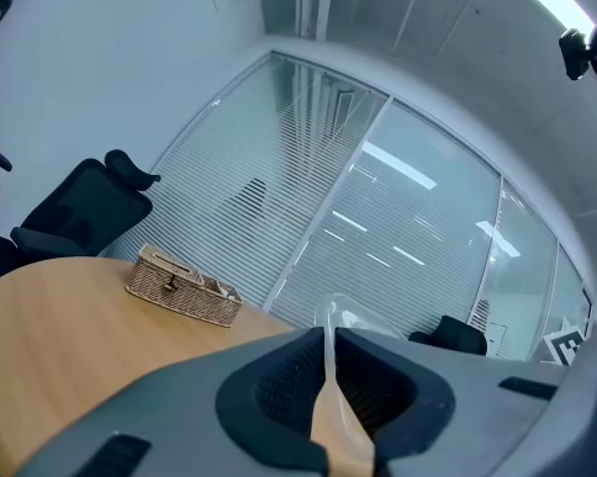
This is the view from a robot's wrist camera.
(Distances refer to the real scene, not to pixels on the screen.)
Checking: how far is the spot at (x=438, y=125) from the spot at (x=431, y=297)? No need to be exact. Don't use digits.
One hundred thirty-two centimetres.
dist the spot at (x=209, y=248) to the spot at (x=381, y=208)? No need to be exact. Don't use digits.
Ninety-nine centimetres.
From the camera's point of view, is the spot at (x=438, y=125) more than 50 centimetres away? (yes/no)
Yes.
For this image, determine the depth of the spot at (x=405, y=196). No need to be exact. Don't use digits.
One hundred centimetres.
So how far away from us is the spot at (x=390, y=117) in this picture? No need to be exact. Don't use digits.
One hundred eleven centimetres.
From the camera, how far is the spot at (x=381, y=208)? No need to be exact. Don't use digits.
Ninety-nine centimetres.
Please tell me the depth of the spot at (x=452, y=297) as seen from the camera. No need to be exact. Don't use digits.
Eighty-seven centimetres.
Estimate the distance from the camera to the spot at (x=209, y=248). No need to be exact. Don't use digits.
Ninety-nine centimetres.
